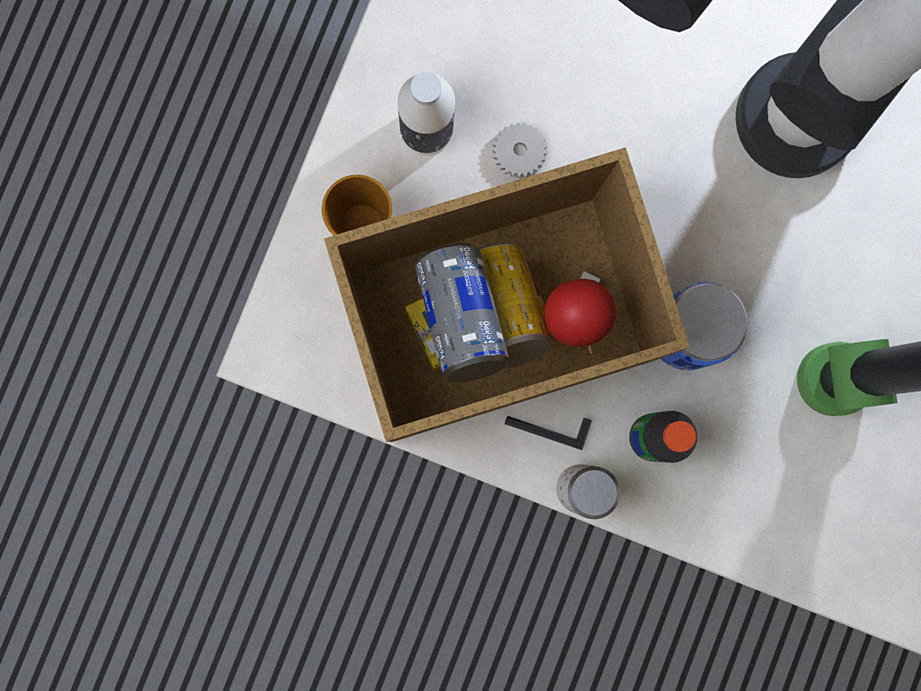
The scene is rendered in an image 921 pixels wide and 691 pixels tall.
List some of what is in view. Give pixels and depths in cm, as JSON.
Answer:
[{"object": "bottle", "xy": [663, 437], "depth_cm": 137.1}, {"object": "jar", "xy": [708, 325], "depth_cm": 141.2}]

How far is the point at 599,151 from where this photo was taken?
155.0cm

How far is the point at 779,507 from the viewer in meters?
1.53

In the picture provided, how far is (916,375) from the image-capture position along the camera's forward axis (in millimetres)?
1278

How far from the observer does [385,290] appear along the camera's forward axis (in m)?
1.53

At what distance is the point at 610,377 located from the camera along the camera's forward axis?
153.2 cm

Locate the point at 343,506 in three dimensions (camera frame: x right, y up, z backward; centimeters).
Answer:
(-18.4, -25.3, -218.9)

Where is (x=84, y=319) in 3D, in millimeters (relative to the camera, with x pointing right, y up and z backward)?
(-594, 42, -2201)

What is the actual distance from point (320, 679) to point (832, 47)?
4.320 feet

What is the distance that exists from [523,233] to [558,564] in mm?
807

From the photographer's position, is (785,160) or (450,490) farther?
(450,490)

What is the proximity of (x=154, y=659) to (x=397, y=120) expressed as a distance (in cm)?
104.5

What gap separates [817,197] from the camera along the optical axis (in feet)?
5.09

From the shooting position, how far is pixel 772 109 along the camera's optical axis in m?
1.50

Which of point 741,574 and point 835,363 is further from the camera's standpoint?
point 741,574

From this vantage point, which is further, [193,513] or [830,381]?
[193,513]

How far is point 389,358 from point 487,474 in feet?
0.54

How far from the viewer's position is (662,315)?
52.95 inches
